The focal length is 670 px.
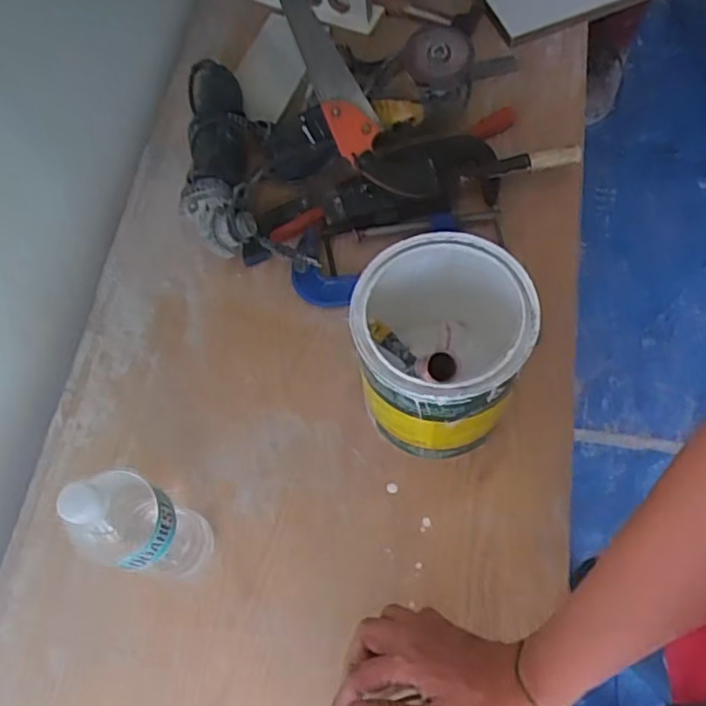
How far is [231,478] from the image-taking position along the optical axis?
74.6 cm

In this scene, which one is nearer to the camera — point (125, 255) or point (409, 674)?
point (409, 674)

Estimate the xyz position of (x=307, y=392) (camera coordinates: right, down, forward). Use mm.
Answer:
(-54, 47, 789)

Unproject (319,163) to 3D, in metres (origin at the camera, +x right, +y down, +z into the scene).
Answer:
(-0.042, -0.236, 0.833)

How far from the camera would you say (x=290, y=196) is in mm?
872

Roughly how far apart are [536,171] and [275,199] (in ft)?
1.095

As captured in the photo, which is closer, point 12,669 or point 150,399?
point 12,669

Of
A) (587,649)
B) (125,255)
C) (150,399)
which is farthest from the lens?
(125,255)

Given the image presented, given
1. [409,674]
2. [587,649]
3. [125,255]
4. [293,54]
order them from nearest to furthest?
[587,649], [409,674], [125,255], [293,54]

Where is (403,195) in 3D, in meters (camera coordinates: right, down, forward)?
(0.062, -0.194, 0.824)

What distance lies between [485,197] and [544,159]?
8.5 cm

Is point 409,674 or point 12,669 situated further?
point 12,669

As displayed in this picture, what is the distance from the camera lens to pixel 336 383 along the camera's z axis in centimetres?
78.2

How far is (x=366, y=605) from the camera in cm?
69.6

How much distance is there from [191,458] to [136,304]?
22.7 centimetres

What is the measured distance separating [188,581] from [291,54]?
734 millimetres

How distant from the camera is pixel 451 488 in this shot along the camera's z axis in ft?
2.401

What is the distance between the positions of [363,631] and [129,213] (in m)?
0.632

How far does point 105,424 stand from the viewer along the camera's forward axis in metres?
0.779

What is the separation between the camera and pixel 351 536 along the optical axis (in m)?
0.723

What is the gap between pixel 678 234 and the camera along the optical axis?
1.549m

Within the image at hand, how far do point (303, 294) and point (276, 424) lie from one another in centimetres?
16.3

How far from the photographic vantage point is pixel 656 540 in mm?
381
